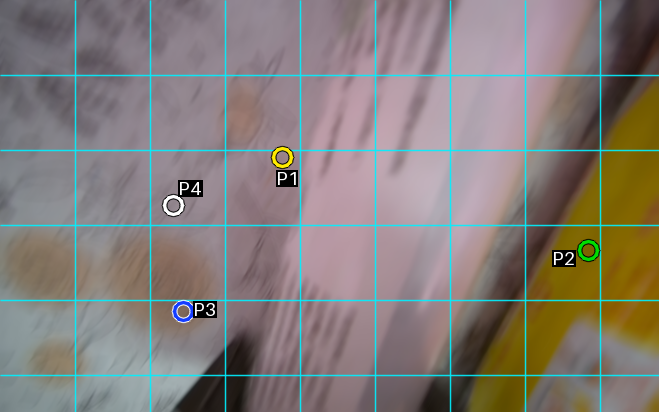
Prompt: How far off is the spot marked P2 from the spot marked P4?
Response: 13.7 centimetres

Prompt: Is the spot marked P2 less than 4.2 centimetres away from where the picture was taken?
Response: no

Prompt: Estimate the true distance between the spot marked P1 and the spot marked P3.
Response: 6.9 centimetres

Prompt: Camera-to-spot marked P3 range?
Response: 9.1 centimetres

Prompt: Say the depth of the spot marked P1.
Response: 8.1 centimetres

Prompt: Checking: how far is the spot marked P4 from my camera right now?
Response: 8.2 centimetres

